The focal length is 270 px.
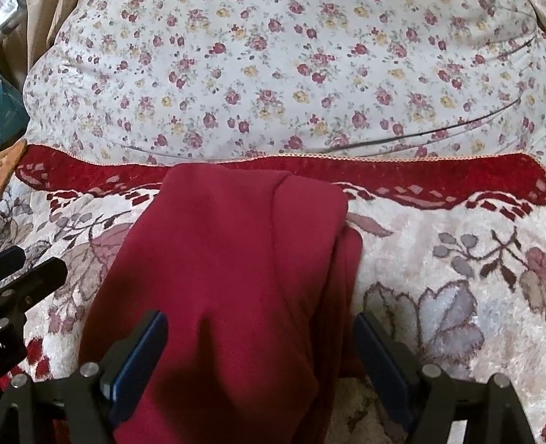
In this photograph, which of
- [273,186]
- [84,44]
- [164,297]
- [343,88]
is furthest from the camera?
[84,44]

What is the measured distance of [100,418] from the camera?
44mm

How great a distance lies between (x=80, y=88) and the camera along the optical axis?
0.511m

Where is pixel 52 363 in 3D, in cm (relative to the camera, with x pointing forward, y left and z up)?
(17.6, 22.0, -13.8)

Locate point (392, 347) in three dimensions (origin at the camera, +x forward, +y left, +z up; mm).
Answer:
(81, -43, -43)

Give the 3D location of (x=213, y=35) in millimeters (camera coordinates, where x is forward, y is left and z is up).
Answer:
(417, 105, 354)

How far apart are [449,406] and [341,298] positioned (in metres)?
0.101

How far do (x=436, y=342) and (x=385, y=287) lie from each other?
0.068 metres

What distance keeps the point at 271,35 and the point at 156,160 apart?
0.333 meters

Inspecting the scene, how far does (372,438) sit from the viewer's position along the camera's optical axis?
0.131 m

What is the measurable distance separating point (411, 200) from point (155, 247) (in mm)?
309

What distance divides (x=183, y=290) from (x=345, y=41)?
0.477 m

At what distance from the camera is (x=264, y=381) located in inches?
4.31

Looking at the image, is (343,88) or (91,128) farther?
(91,128)

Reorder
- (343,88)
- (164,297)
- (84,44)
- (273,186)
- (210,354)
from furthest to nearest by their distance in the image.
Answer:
(84,44), (343,88), (273,186), (164,297), (210,354)

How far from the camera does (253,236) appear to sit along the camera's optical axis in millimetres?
172

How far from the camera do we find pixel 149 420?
0.097m

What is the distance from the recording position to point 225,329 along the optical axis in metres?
0.133

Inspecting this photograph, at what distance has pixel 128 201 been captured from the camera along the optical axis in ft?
1.255

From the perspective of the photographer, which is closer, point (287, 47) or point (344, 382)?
point (344, 382)

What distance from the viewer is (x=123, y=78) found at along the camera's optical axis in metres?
0.493

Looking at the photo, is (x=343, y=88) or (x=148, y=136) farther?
(x=148, y=136)

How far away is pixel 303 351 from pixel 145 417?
88 millimetres
